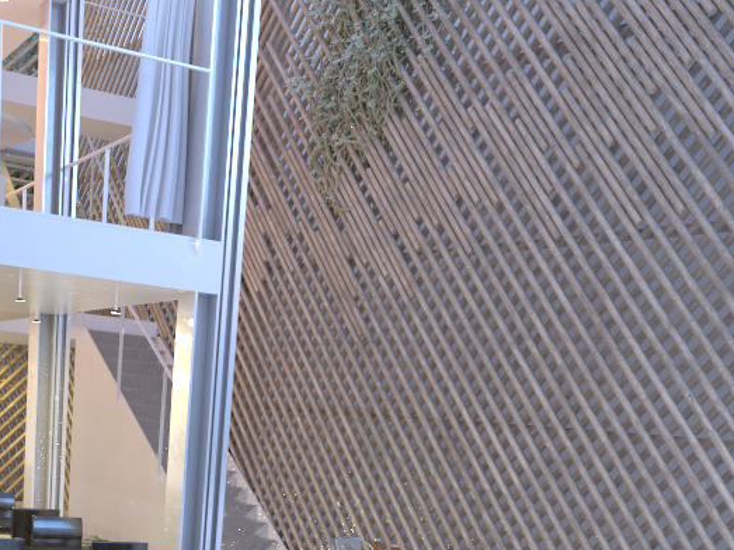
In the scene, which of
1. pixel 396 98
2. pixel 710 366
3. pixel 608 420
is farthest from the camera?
pixel 396 98

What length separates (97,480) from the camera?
23.7ft

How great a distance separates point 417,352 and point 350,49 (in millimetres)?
1538

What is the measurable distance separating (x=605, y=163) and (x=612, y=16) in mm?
2236

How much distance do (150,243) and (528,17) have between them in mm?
2356

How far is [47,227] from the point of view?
3.72 meters

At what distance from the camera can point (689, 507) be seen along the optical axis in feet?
14.5

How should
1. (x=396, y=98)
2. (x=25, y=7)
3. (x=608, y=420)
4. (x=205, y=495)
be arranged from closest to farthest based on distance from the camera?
(x=205, y=495), (x=608, y=420), (x=25, y=7), (x=396, y=98)

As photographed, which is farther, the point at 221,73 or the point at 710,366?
the point at 710,366

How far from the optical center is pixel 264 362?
22.6 feet

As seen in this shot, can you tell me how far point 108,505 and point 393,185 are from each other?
262 cm

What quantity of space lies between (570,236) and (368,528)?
1754 millimetres

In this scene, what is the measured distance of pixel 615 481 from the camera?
188 inches

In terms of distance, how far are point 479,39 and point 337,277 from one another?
1.32 metres

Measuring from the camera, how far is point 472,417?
5522mm

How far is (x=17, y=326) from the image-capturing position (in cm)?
750

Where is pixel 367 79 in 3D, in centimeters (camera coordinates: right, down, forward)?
(-1, -90, 645)

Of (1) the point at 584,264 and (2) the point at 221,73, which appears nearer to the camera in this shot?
(2) the point at 221,73

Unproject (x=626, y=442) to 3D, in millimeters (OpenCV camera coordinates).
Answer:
(1032, 654, 4715)

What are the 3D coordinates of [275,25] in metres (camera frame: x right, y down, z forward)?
(-0.53, -1.30, 7.35)

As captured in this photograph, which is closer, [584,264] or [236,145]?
[236,145]

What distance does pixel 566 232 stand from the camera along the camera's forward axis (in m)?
5.19

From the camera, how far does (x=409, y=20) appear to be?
6262mm
